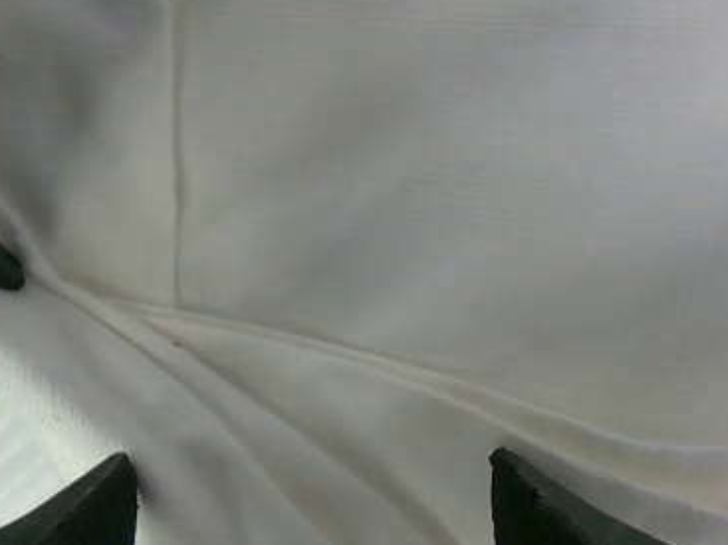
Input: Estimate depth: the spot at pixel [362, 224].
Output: Measured from the camera, the spot at pixel [362, 224] is 16.0 cm away.
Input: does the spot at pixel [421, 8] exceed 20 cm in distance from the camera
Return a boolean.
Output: false
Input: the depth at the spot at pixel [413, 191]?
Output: Seen from the camera, the spot at pixel [413, 191] lies at a depth of 15.8 cm.
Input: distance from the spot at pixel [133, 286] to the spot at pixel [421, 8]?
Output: The Euclidean distance from the spot at pixel [133, 286] to the spot at pixel [421, 8] measures 8.3 cm.
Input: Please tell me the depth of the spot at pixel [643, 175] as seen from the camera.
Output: The z-distance from the camera to the spot at pixel [643, 175] is 15.2 cm.
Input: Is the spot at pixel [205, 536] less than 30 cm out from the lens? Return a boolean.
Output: true
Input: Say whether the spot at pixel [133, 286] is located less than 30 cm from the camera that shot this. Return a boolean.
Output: true
